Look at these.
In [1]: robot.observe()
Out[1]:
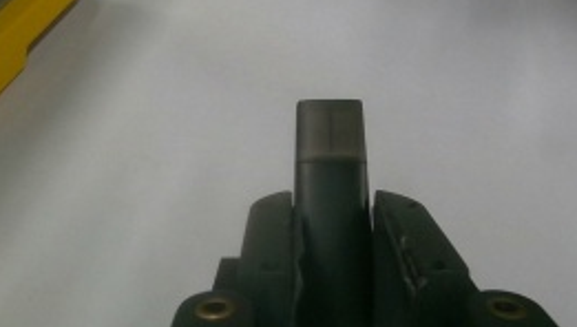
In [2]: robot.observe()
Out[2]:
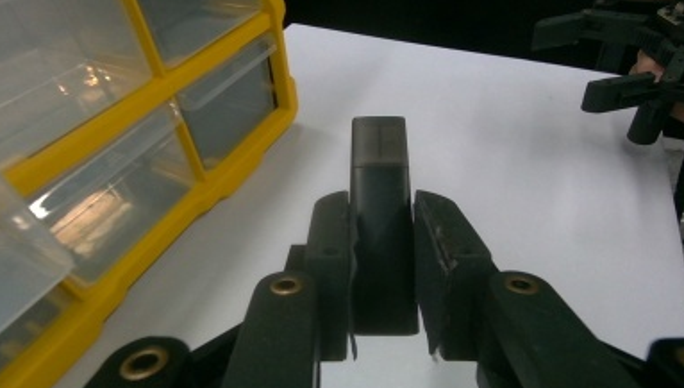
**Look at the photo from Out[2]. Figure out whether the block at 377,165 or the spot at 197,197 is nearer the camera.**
The block at 377,165 is in front.

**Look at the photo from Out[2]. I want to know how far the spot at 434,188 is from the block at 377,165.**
About 10.3 inches.

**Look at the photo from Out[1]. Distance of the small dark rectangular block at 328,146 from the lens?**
About 3.8 inches.

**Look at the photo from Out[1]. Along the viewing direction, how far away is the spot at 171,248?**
8.0 inches, roughly.

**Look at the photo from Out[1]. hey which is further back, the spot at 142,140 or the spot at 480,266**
That's the spot at 142,140.

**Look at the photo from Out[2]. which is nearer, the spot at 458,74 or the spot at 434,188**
The nearer one is the spot at 434,188.

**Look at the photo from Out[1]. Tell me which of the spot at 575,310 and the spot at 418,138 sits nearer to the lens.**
The closer one is the spot at 575,310.

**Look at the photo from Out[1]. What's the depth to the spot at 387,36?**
Its depth is about 11.5 inches.

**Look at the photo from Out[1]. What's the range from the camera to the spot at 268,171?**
9.0 inches.

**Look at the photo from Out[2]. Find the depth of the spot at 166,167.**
That's 11.4 inches.

